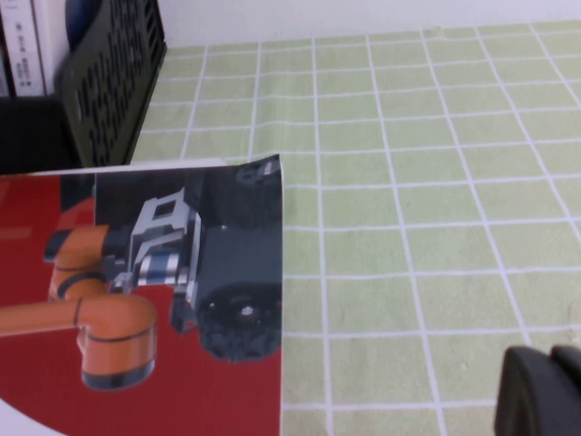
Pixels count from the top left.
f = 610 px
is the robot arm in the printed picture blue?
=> no, it's orange.
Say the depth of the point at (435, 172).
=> Maybe 39.7 cm.
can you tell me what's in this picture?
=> a pale green surface with a white grid, a glossy print of an orange robot arm on a red and dark background, a black container at the upper left and a dark gripper part at the lower right.
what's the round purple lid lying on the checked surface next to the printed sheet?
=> there's no purple lid there, just the pale green checked surface with white lines.
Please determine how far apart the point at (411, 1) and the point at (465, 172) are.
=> ~20.6 cm
